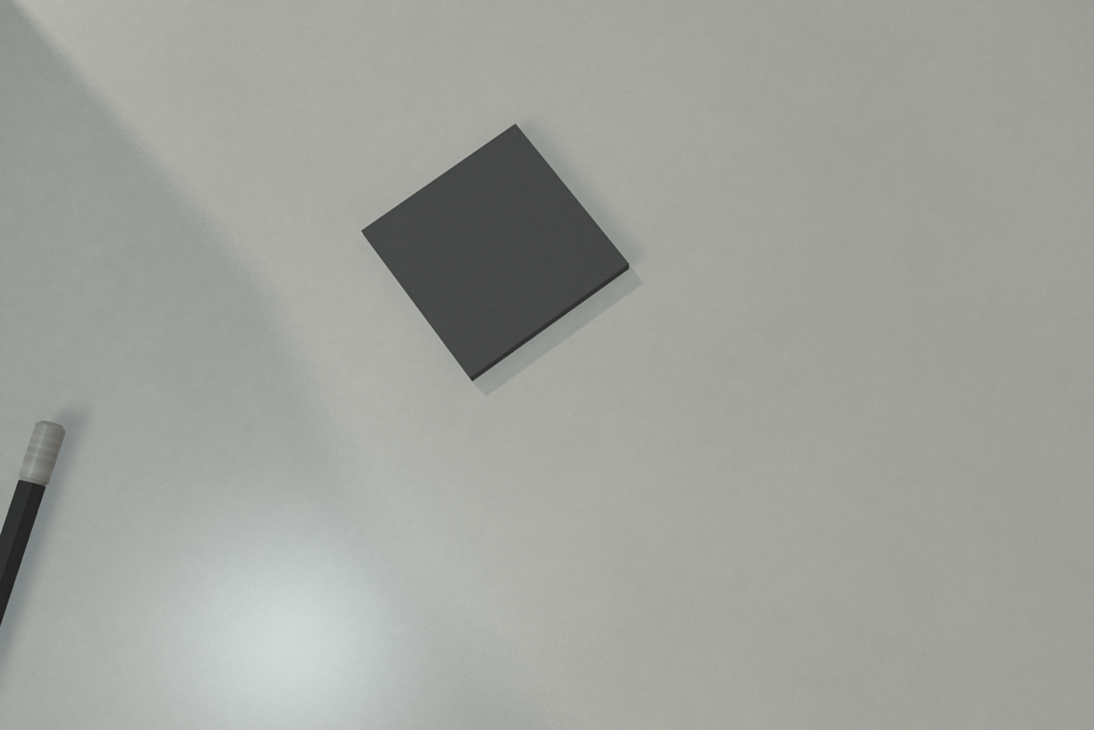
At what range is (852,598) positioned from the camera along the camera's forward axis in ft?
0.903

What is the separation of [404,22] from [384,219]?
0.057 m

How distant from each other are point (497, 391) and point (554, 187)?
0.052 meters

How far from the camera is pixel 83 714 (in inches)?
11.03

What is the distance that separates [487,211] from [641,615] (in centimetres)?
10.3

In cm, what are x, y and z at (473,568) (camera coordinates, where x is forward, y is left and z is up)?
(28.3, 1.7, -4.6)

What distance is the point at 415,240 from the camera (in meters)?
0.302

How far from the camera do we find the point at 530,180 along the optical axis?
0.304 m

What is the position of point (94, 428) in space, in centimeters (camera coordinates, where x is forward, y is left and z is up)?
(29.8, 10.9, -1.5)

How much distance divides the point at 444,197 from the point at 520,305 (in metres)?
0.034

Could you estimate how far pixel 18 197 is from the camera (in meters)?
0.317

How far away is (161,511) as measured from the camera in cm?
29.2

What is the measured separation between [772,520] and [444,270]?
0.319 feet

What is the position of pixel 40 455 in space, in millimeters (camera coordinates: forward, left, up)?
(290, 119, -21)

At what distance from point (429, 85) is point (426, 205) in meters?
0.035

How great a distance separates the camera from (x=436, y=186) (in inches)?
12.01

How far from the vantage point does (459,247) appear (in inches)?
11.82

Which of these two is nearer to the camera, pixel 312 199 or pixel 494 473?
pixel 494 473

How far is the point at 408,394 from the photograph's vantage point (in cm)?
29.5
